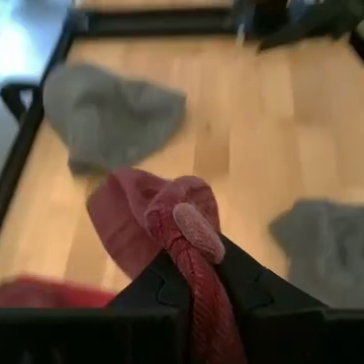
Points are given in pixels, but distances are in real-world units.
Input: Please determine how far apart point (x=354, y=170) and point (x=44, y=38) are.
Output: Roughly 222.0 centimeters
Input: Which is closer: point (x=12, y=251), point (x=44, y=38)?
Output: Point (x=12, y=251)
Input: Which lies at a shorter distance from the camera: point (x=354, y=170) or point (x=197, y=80)?
Output: Point (x=354, y=170)
Input: So how far away from us is point (x=173, y=162) in this picture?
Output: Roughly 44.3 centimeters
Input: Given 20 centimeters, is point (x=148, y=98) nearer the camera than that?
Output: No
Input: What's the distance to point (x=185, y=132) from the camera position?
Output: Roughly 47.0 centimeters
